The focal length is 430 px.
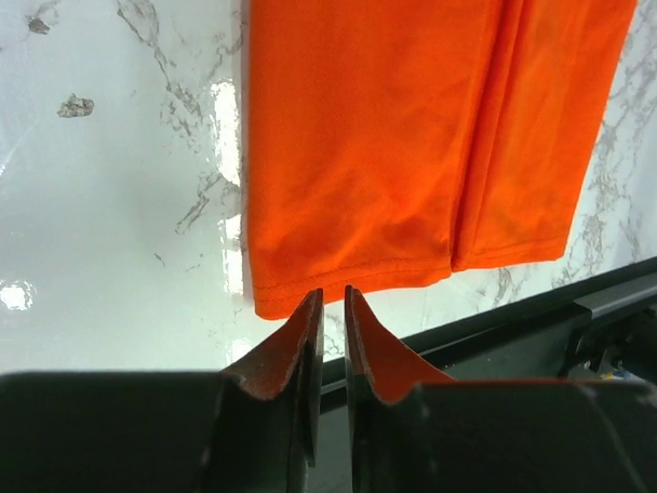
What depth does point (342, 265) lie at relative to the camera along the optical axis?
209 mm

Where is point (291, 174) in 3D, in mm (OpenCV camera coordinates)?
(-16, -30, 180)

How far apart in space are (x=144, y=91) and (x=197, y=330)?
4.06 inches

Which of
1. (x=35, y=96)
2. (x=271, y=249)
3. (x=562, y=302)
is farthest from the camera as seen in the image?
(x=562, y=302)

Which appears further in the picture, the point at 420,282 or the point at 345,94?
the point at 420,282

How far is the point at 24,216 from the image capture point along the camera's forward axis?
0.479ft

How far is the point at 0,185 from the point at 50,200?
1.4cm

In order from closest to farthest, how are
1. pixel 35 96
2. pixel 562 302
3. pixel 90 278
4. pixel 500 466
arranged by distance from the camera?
1. pixel 500 466
2. pixel 35 96
3. pixel 90 278
4. pixel 562 302

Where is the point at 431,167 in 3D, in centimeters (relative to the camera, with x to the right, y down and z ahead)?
(5.2, -4.0, 21.1)

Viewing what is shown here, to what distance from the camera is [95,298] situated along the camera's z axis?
0.168 metres

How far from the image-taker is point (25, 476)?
30 mm

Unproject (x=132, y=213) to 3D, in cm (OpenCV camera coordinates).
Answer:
(-7.5, -1.3, 16.3)

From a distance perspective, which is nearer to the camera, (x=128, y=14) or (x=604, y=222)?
(x=128, y=14)

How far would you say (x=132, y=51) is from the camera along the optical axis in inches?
5.65

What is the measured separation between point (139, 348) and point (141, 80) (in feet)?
0.359

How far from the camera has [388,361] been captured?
8.4 centimetres

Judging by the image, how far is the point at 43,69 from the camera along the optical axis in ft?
0.440

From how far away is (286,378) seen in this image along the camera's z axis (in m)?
0.074

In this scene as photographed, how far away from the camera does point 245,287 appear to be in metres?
0.198

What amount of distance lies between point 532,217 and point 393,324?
0.371ft

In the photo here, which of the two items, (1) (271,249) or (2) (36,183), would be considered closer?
(2) (36,183)

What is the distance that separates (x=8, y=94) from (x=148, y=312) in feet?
0.303

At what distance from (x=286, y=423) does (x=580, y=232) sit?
329 mm
